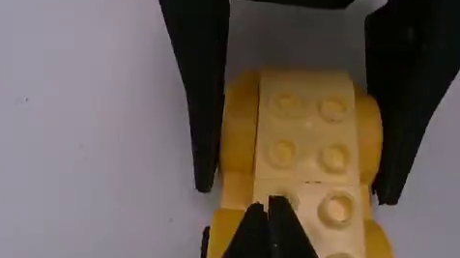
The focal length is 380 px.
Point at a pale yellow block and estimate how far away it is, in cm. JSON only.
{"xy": [305, 143], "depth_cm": 11.0}
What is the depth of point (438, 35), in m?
0.107
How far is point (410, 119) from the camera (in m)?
0.115
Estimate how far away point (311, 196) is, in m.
0.103
